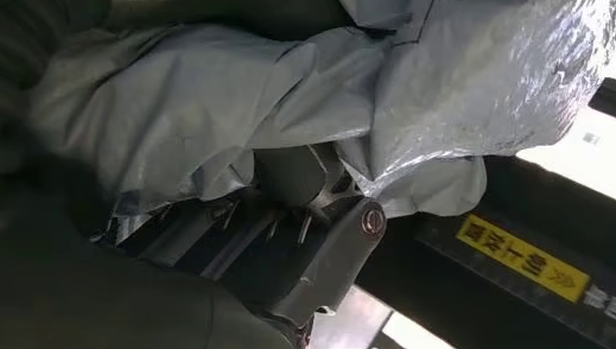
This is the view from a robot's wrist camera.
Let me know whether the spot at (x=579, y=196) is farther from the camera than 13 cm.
yes
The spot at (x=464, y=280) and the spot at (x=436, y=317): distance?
approx. 3.0 cm
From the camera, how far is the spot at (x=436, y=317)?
approx. 32.1 cm
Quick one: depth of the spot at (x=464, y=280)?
approx. 32.1 cm
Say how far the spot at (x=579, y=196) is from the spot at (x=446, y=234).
approx. 8.9 cm
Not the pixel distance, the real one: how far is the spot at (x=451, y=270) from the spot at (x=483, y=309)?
approx. 3.3 cm
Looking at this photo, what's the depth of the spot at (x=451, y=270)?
approx. 32.8 cm
